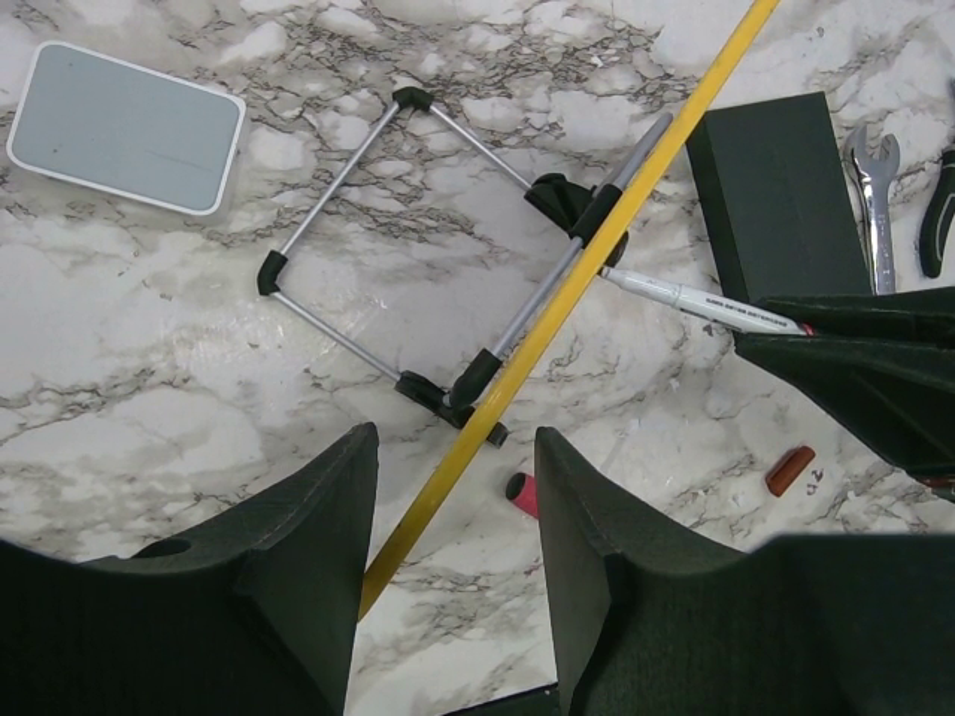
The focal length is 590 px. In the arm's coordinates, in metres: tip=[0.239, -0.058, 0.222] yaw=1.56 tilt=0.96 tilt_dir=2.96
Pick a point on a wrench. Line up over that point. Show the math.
Wrench: pixel (876, 172)
Spot straight below the gripper: (456, 439)
Gap right in the picture ≈ 0.354 m
Gap up in the picture ≈ 0.182 m
Picture right, in the arm's axes = (cos(yaw), sin(yaw)) = (cos(1.56), sin(1.56)) = (0.011, 1.000)
Picture up, in the arm's axes = (-sin(yaw), cos(yaw)) = (-1.000, 0.011)
Move = gap right × picture right + gap up × picture up = 0.354 × (0.011, 1.000) + 0.182 × (-1.000, 0.011) = (-0.178, 0.356) m
Target = tip + move = (0.239, -0.058) + (-0.178, 0.356) = (0.061, 0.298) m
Length of the move = √((-0.178)² + 0.356²) = 0.398 m
Lined up before the move (within 0.02 m)? 0.398 ≥ 0.02, so no
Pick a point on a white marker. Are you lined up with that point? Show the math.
White marker: pixel (740, 316)
Spot straight below the gripper: (456, 439)
Gap right in the picture ≈ 0.115 m
Gap up in the picture ≈ 0.041 m
Picture right, in the arm's axes = (cos(yaw), sin(yaw)) = (cos(1.56), sin(1.56)) = (0.011, 1.000)
Picture up, in the arm's axes = (-sin(yaw), cos(yaw)) = (-1.000, 0.011)
Move = gap right × picture right + gap up × picture up = 0.115 × (0.011, 1.000) + 0.041 × (-1.000, 0.011) = (-0.040, 0.115) m
Target = tip + move = (0.239, -0.058) + (-0.040, 0.115) = (0.199, 0.057) m
Length of the move = √((-0.040)² + 0.115²) = 0.122 m
Lined up (within 0.02 m)? 0.122 ≥ 0.02, so no
